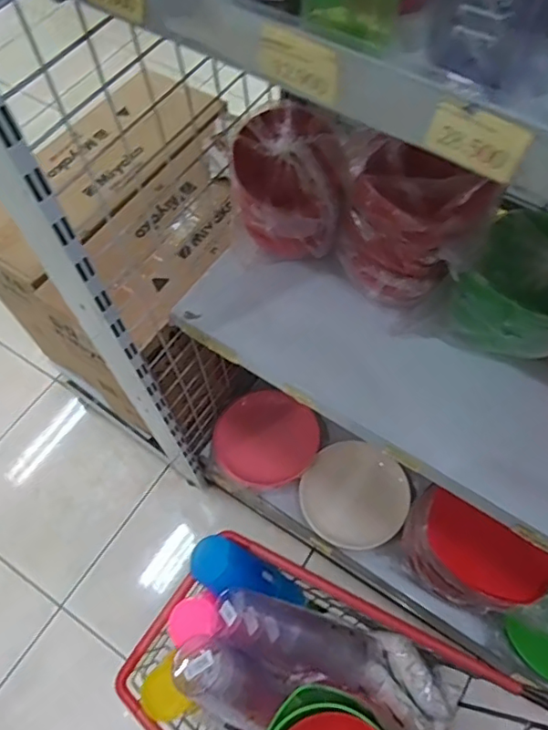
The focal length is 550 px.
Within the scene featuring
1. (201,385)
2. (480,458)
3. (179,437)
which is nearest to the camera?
(480,458)

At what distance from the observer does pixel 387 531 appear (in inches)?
43.72

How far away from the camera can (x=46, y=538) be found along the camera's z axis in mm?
1324

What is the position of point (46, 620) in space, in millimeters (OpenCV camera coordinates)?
(-511, 575, 1242)

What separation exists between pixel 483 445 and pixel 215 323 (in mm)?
407

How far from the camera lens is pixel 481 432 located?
2.333 feet

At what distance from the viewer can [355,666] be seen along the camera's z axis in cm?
69.7

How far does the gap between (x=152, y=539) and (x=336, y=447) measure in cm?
52.8

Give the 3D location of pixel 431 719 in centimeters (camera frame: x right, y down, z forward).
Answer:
(19.8, 44.4, 68.1)

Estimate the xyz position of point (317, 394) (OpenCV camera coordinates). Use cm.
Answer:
(6.1, 4.1, 76.0)

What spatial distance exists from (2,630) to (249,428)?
72.3cm

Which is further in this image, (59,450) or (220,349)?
(59,450)

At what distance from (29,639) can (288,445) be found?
726mm

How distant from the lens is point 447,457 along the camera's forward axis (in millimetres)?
713

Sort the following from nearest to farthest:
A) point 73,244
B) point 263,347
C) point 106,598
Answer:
1. point 73,244
2. point 263,347
3. point 106,598

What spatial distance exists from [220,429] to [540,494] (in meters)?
0.669

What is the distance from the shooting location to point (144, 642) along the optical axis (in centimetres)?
67.4

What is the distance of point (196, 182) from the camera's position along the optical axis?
3.438 ft

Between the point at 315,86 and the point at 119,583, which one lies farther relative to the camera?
the point at 119,583

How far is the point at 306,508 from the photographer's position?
3.760 ft

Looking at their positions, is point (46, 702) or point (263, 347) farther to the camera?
point (46, 702)

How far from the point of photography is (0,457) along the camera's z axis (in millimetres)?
1408

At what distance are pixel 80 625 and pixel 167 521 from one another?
288 millimetres
